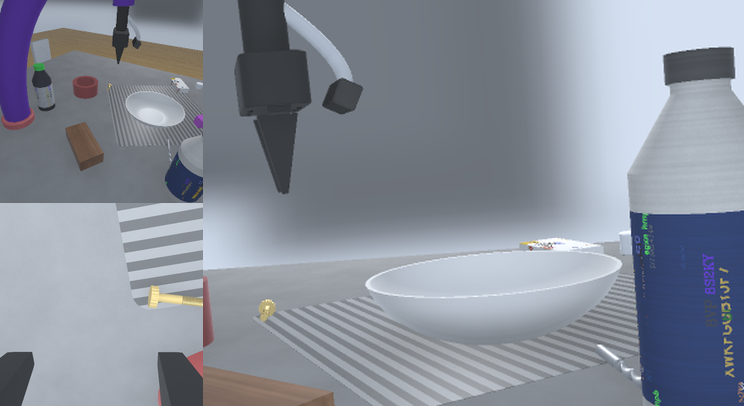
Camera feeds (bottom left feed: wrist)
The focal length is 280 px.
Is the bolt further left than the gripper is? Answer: no
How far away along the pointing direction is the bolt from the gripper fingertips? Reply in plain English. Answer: Estimated 9.5 cm.
